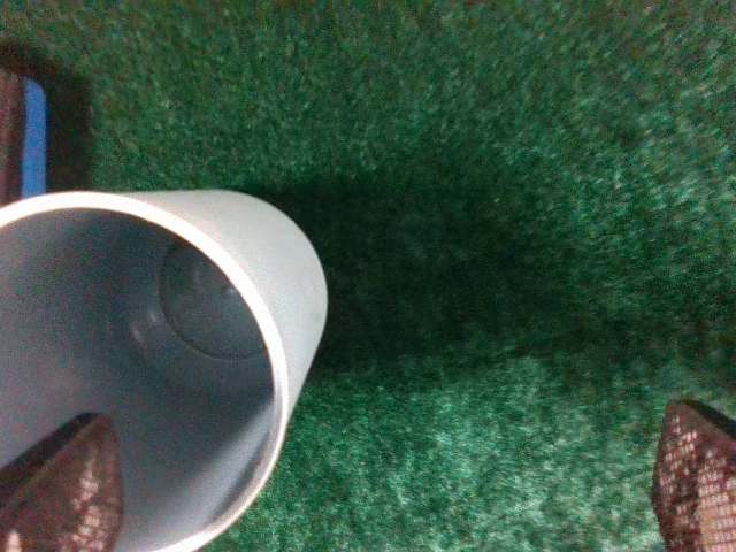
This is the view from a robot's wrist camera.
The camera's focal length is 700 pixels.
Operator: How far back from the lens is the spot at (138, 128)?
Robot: Around 0.228 meters.
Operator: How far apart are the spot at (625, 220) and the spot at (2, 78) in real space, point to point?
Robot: Around 0.195 meters.
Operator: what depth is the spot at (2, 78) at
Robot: Around 0.207 meters.
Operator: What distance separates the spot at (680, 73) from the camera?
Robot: Around 0.221 meters.
